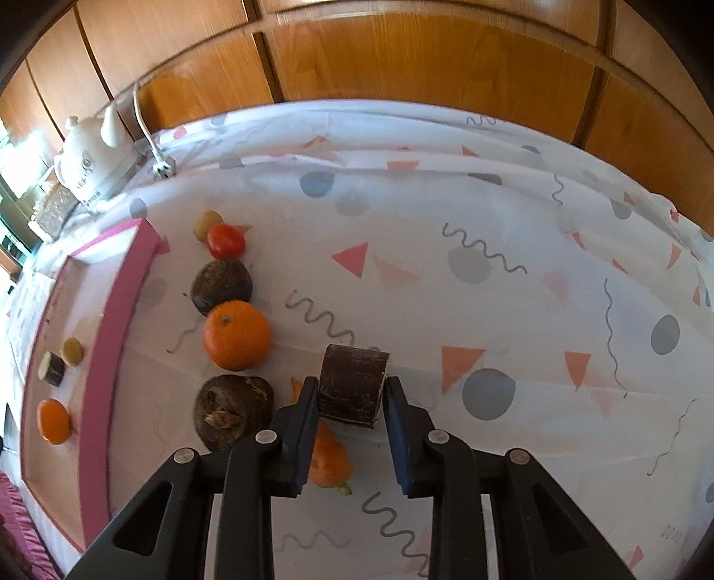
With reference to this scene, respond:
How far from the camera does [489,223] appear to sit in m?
0.176

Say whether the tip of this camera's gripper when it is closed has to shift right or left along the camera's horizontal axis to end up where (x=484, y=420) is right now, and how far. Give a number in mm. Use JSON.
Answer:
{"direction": "right", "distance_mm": 69}

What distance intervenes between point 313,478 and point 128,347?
17.3 cm

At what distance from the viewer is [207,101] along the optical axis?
28.1cm

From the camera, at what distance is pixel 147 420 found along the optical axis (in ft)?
0.449

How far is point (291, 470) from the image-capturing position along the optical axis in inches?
2.49

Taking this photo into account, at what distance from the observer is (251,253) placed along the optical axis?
192 mm

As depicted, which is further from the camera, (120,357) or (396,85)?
(396,85)

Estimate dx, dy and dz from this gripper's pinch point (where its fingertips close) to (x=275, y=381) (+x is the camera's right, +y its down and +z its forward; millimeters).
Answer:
(-43, 3, 17)

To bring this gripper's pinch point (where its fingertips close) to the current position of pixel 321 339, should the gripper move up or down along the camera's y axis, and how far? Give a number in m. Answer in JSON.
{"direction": "up", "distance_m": 0.020}

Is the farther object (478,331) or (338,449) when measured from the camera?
(478,331)

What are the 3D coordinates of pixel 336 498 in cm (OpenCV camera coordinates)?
(-0.7, 9.4, 11.4)

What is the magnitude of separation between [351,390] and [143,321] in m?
0.180

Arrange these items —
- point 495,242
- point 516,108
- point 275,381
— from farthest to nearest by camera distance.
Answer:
point 516,108 > point 495,242 > point 275,381

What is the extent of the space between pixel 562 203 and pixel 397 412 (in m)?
0.211

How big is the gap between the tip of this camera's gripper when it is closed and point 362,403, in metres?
0.026

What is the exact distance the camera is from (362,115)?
237mm

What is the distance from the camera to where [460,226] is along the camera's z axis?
0.181 meters

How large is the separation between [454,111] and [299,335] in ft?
0.920

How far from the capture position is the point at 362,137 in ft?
0.792

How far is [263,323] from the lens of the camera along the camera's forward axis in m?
0.140

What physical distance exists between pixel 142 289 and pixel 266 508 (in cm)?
22.1

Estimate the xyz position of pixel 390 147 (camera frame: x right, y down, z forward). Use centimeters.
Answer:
(3.9, -16.1, 23.4)

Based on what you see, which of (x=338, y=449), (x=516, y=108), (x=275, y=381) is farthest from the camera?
(x=516, y=108)

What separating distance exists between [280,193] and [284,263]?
7.5 centimetres

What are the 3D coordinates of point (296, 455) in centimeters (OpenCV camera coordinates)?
(-1.5, 4.1, 6.9)

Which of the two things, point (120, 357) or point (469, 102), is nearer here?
point (120, 357)
